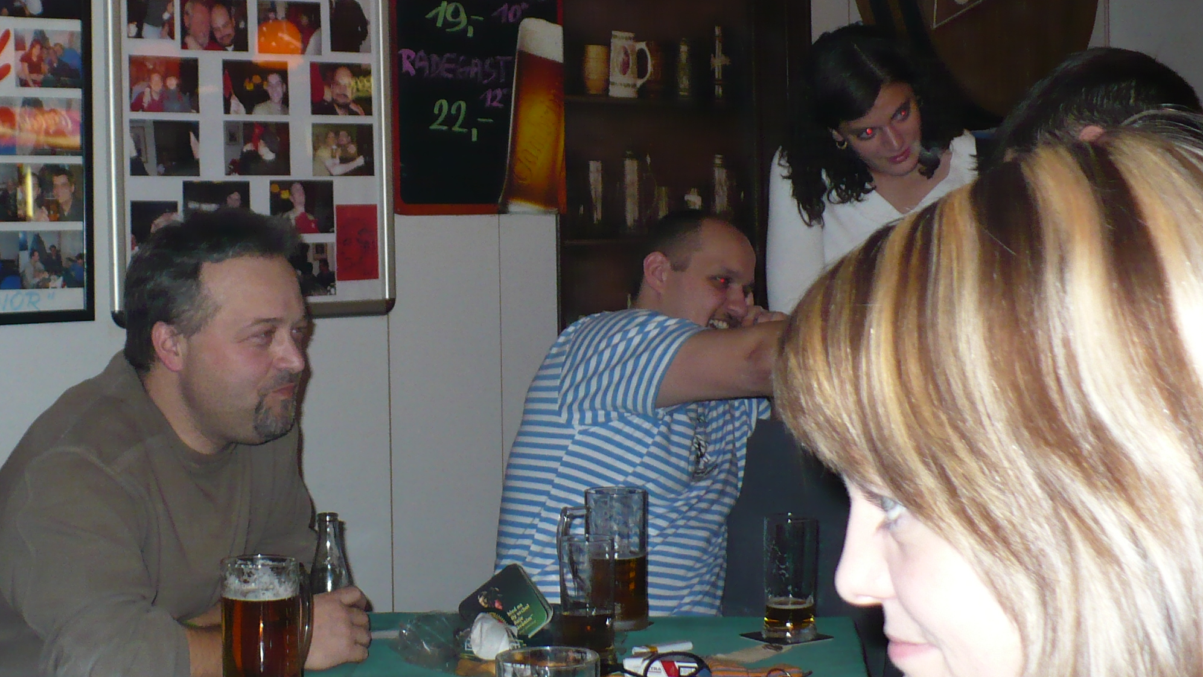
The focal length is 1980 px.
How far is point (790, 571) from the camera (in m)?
2.467
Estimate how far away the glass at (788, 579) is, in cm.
250.1
